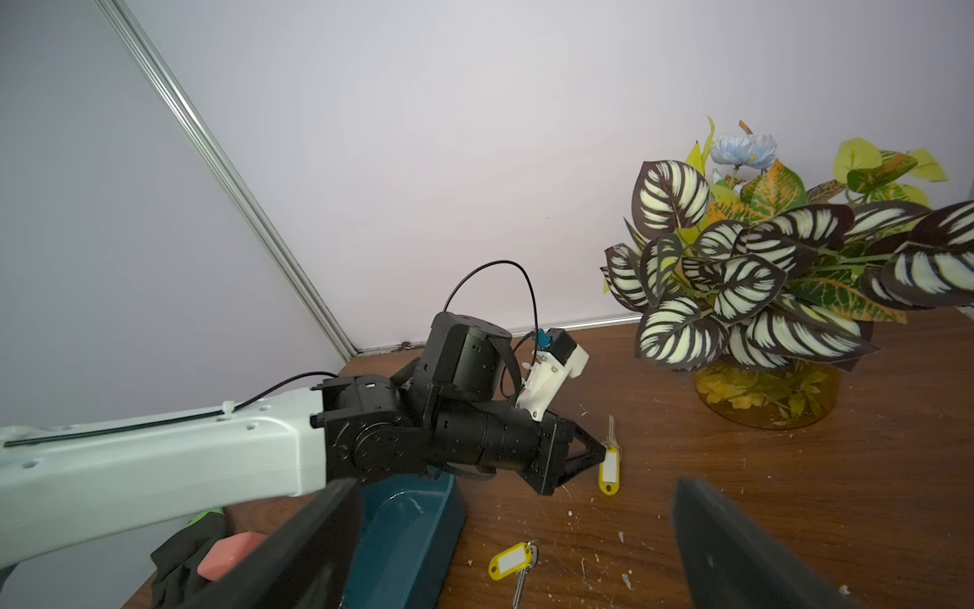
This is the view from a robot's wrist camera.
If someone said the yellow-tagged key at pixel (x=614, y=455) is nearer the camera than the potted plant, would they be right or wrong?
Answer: wrong
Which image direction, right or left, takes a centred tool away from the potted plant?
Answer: left
